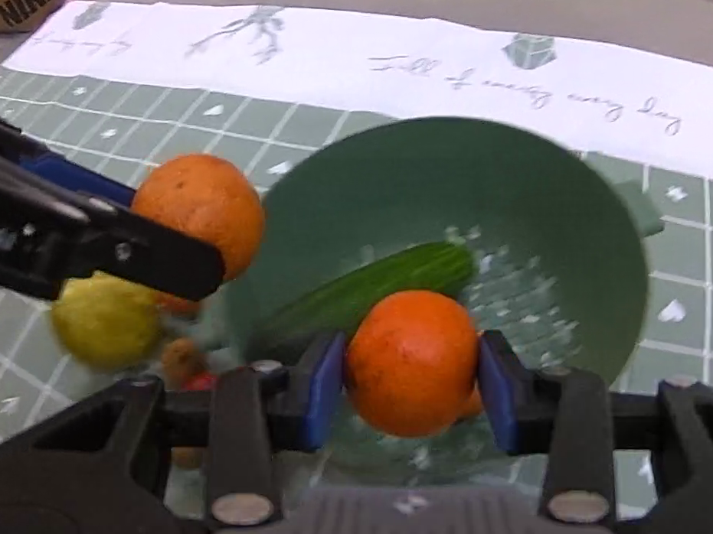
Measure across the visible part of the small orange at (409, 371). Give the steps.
Real size: about 3.7 cm
Opposite edges: (407, 437), (413, 291)
Size in the image = sqrt((413 - 407)^2 + (437 - 291)^2) = 146 px
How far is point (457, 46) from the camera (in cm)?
51.4
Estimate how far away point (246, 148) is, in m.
0.440
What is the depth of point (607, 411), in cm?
8.1
